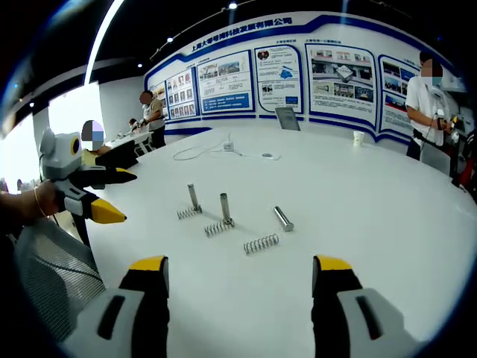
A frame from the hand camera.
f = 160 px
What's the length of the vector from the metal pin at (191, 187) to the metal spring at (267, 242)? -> Around 0.17 meters
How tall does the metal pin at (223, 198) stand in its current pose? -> Around 0.06 meters
